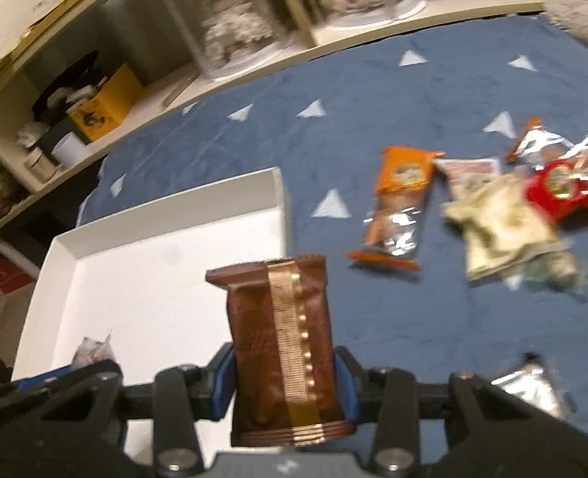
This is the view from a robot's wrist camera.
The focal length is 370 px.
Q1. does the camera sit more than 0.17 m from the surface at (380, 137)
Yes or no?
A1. yes

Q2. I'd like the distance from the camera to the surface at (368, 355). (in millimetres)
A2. The surface at (368, 355) appears at a camera distance of 264 mm.

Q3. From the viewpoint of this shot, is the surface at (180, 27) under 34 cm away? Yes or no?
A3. no

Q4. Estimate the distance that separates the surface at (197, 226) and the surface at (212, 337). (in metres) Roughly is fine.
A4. From the surface at (197, 226) to the surface at (212, 337) it is 0.13 m.

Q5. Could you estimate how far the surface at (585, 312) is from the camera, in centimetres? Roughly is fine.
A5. The surface at (585, 312) sits 21 cm from the camera.

